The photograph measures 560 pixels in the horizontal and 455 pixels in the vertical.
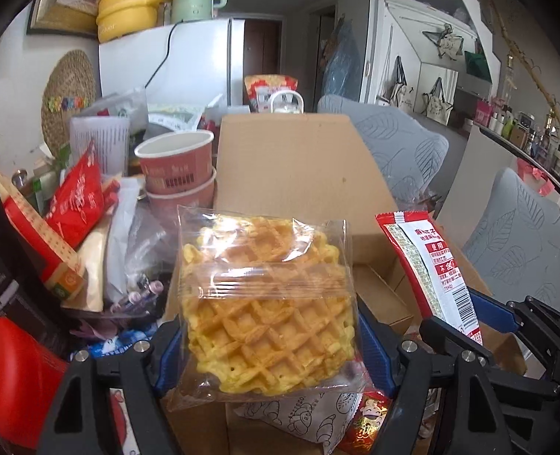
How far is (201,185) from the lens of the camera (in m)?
0.218

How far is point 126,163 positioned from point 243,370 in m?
0.334

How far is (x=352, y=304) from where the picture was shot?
9.6 cm

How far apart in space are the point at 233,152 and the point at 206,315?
0.827ft

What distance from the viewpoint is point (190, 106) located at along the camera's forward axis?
507mm

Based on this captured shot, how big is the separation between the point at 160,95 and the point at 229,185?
0.607 metres

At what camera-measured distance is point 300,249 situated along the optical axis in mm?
101

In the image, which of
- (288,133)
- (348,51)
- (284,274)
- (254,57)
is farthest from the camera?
(254,57)

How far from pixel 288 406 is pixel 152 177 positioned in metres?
0.236

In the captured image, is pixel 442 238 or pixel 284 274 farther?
pixel 442 238

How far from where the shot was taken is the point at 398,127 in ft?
1.583

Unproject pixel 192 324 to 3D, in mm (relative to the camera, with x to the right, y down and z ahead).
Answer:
(-32, 35, 74)

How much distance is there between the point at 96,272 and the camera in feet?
0.601

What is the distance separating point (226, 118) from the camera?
33.8cm

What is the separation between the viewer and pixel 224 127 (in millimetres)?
320

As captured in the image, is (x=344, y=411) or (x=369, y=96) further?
(x=369, y=96)

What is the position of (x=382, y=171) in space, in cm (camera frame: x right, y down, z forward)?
(25.0, -13.7, 50.0)

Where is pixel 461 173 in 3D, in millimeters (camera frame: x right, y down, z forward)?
(1255, -389, 1161)

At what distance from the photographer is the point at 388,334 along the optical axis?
0.077 meters

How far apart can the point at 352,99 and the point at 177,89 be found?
1.459 m

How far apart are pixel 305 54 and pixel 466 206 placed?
251.7 cm

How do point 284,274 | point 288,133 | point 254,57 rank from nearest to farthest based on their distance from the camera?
point 284,274 → point 288,133 → point 254,57

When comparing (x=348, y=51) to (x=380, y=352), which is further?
(x=348, y=51)
